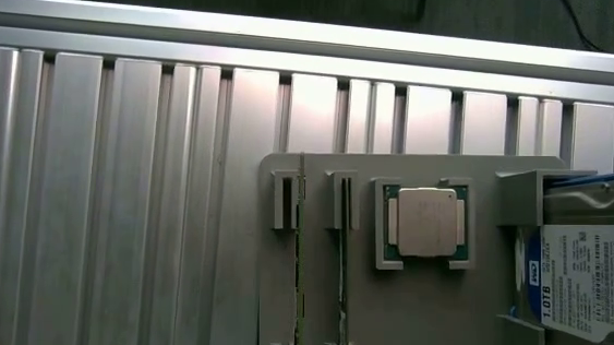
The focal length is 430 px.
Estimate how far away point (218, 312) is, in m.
0.282
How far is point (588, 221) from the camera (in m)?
0.217
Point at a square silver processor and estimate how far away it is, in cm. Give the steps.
Location: (428, 213)
Opposite edges: (428, 188), (428, 257)
Apparent size = 257 - 188 = 69 px
Actual size ≈ 4.3 cm
Distance from the camera = focal length * actual size / apparent size = 430 * 4.3 / 69 = 26.8 cm
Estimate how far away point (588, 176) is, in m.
0.234
